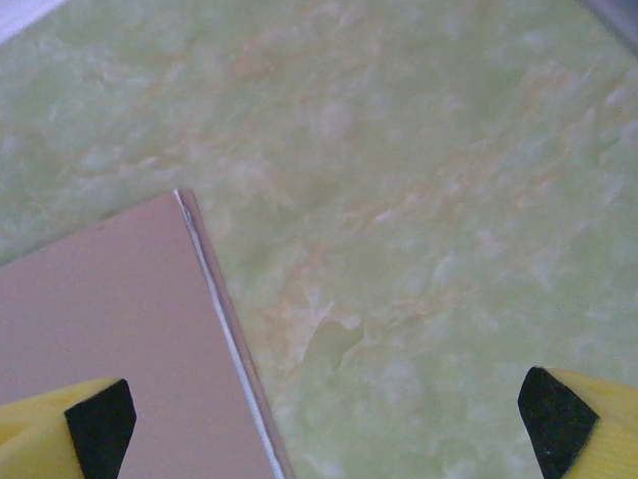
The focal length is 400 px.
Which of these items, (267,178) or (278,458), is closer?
(278,458)

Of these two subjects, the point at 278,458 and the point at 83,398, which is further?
the point at 278,458

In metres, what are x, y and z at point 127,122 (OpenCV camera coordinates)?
(-0.168, -0.102, 0.347)

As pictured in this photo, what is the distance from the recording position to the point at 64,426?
0.071 m

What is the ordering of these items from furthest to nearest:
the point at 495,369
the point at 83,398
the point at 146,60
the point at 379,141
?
1. the point at 146,60
2. the point at 379,141
3. the point at 495,369
4. the point at 83,398

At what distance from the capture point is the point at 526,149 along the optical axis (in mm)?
275

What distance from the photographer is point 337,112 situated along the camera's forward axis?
1.016 ft

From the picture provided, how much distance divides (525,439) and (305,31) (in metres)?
0.339

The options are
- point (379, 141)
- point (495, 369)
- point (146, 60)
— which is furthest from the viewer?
point (146, 60)

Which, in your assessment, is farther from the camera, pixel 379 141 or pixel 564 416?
pixel 379 141

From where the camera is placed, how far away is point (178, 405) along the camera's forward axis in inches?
11.00

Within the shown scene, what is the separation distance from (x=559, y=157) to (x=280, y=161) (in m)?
0.198

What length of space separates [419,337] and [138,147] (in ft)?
0.896

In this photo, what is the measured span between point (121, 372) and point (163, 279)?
0.243ft

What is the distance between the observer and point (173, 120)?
1.109 feet

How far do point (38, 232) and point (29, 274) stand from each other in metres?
0.037

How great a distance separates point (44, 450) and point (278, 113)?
28.8 centimetres

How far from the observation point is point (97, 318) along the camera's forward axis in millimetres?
307

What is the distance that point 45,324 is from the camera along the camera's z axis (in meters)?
0.315

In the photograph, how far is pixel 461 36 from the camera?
0.305 meters

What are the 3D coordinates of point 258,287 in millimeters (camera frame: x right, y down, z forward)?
(-43, 35, 289)

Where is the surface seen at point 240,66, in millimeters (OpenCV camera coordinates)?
(-67, -148, 338)

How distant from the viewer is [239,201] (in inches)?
12.15
